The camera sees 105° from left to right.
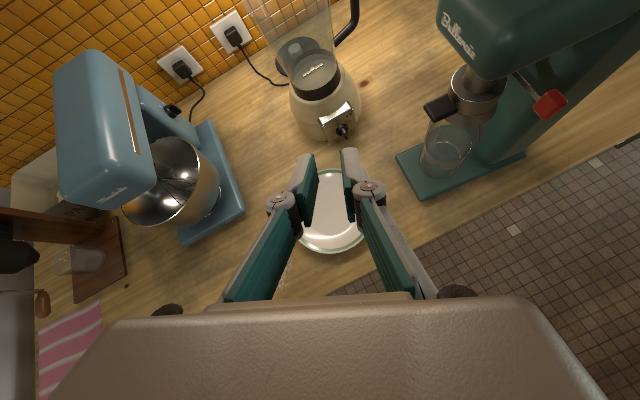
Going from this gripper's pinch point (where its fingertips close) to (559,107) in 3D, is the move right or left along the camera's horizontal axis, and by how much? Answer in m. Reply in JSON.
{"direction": "right", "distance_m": 0.234}

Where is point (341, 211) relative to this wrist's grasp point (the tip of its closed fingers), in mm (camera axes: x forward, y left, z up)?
(377, -42, -42)

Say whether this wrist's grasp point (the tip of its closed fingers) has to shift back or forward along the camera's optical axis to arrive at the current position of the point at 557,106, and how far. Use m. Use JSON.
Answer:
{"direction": "forward", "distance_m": 0.074}

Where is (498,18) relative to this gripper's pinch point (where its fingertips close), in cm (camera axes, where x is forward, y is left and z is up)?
(1.1, -12.7, 11.9)

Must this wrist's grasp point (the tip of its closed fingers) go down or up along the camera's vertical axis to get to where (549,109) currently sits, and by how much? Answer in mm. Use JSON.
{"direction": "up", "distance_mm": 77}

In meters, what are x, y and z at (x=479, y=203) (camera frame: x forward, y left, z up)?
(0.489, -0.318, -0.007)

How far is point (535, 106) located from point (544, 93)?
0.63 inches

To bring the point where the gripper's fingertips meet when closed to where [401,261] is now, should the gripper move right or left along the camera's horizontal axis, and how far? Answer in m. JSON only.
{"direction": "right", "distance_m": 0.021}

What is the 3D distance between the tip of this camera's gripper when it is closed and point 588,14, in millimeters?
222

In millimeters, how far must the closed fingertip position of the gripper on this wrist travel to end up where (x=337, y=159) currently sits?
430

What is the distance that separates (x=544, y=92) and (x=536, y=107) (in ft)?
0.050

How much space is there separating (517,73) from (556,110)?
0.193ft

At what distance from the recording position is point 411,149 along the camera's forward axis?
538 millimetres

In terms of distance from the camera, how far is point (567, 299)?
111.7 cm

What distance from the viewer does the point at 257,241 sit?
0.105 m

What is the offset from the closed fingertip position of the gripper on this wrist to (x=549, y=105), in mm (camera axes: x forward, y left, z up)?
(80, -229, 80)

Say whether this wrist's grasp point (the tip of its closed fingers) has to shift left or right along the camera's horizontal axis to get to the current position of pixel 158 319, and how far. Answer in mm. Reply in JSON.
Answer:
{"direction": "left", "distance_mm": 44}

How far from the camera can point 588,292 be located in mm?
1106

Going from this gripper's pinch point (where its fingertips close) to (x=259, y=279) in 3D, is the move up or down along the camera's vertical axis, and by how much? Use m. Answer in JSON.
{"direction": "down", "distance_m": 0.048}

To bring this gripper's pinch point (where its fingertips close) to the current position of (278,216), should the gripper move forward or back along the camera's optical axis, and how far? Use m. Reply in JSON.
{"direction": "back", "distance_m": 0.054}
